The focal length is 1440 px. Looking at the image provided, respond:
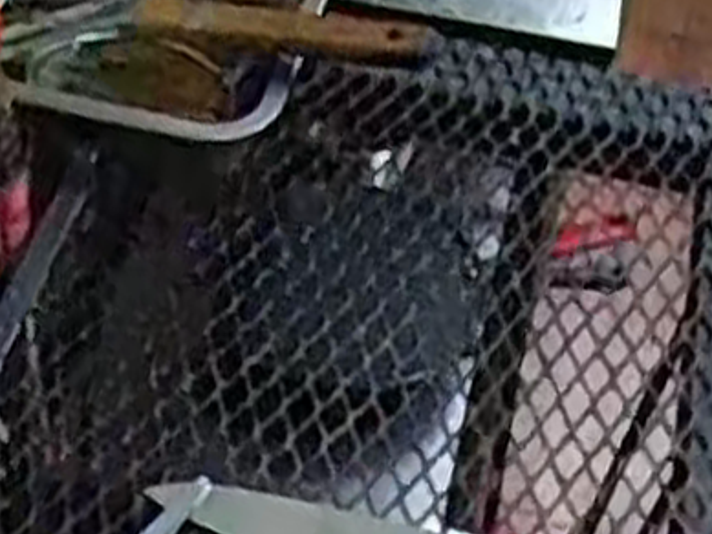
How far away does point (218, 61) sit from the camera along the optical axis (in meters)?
0.793

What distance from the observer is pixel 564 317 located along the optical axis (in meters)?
0.748

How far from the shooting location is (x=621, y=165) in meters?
0.834

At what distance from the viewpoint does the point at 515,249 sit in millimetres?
777

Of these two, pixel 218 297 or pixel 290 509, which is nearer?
pixel 290 509

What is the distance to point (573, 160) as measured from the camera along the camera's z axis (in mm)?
838

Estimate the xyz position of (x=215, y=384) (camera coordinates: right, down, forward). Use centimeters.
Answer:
(-6.8, 5.7, 69.6)

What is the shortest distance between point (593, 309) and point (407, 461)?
0.143 metres

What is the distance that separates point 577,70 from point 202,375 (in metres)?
0.325

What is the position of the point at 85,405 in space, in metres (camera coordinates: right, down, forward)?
(-0.126, 0.064, 0.671)

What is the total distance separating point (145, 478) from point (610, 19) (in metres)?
0.453

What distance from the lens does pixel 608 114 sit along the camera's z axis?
853mm

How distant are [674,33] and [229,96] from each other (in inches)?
60.03

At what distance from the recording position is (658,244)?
78.4cm

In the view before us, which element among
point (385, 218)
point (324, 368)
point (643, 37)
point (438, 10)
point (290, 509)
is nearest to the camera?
point (290, 509)

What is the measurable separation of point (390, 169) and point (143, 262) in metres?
0.151

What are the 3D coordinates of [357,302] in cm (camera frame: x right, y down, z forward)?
(0.1, 1.8, 73.8)

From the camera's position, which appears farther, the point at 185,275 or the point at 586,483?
the point at 185,275

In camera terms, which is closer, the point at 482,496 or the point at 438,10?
the point at 482,496

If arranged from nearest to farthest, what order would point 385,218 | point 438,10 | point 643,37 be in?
point 385,218, point 438,10, point 643,37

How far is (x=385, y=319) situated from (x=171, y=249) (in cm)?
11.8

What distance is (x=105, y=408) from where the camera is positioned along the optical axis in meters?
0.671

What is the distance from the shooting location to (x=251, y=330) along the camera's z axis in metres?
0.720
